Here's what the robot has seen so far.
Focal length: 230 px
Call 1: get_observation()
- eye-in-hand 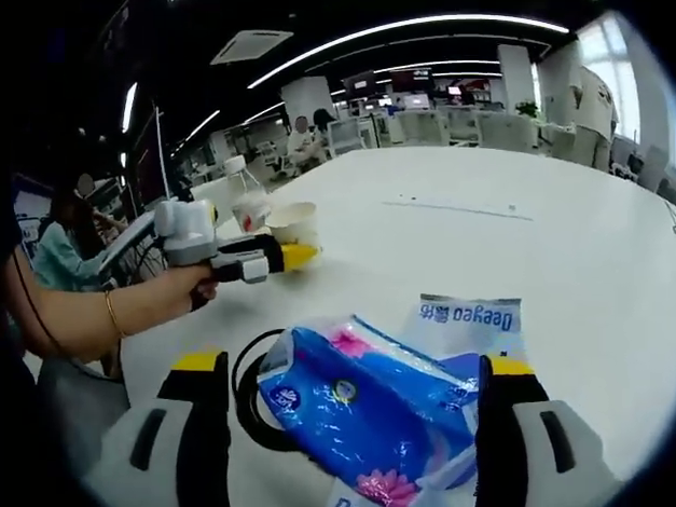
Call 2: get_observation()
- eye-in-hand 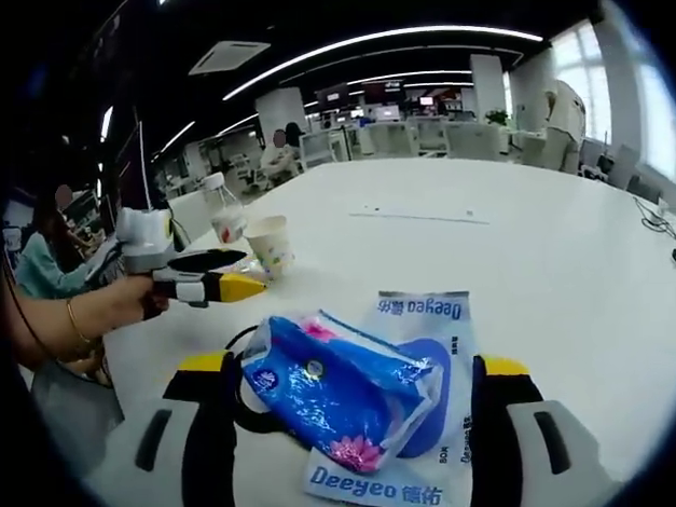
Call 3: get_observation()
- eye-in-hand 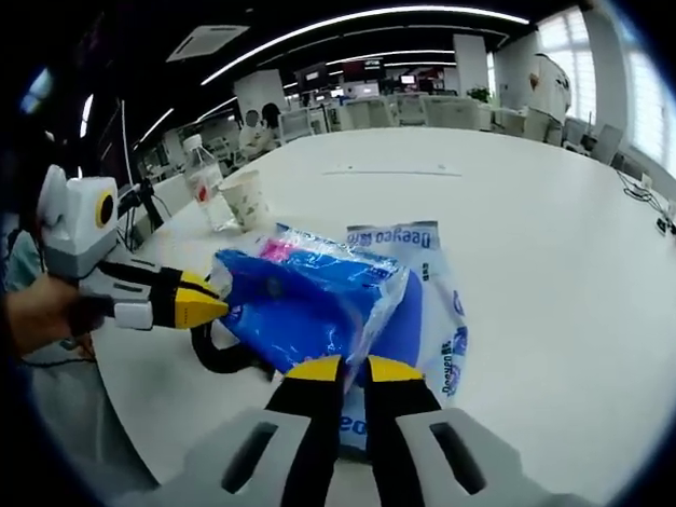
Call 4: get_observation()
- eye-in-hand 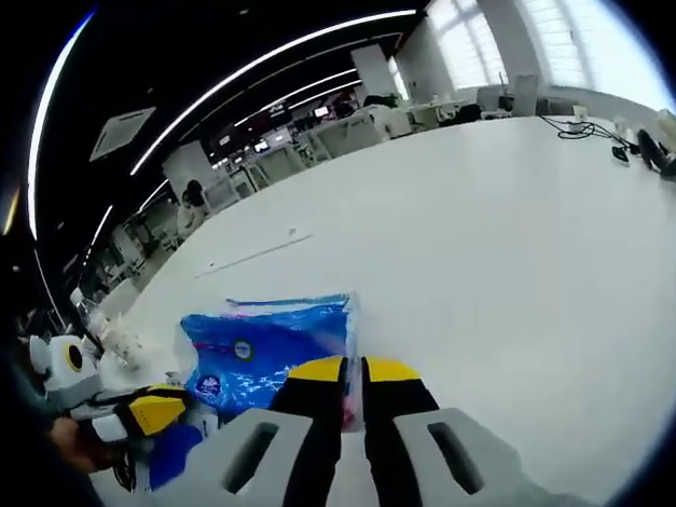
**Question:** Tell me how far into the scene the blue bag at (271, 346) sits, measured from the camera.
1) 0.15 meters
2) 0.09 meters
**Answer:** 1

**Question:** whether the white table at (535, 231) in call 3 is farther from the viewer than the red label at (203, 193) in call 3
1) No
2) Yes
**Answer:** 1

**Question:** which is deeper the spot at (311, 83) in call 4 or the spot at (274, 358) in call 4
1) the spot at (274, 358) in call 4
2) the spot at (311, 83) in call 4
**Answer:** 2

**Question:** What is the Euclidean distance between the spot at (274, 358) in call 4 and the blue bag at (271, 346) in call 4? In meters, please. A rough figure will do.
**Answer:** 0.01 meters

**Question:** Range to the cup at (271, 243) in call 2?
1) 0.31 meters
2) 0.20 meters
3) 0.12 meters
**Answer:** 1

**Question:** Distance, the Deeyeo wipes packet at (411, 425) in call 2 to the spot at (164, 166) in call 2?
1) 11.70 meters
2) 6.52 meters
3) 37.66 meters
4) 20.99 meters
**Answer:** 2

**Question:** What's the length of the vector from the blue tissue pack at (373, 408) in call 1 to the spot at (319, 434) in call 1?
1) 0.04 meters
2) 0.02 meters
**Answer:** 1

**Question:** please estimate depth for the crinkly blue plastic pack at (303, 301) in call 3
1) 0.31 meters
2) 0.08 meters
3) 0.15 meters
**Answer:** 3

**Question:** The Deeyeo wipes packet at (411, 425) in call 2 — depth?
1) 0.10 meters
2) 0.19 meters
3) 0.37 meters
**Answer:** 1

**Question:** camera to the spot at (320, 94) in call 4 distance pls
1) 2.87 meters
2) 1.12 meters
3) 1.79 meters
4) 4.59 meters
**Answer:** 4

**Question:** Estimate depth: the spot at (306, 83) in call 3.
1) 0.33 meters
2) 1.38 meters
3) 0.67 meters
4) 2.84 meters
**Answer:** 4

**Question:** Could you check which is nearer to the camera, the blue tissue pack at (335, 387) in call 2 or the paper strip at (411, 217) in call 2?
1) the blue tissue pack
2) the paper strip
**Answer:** 1

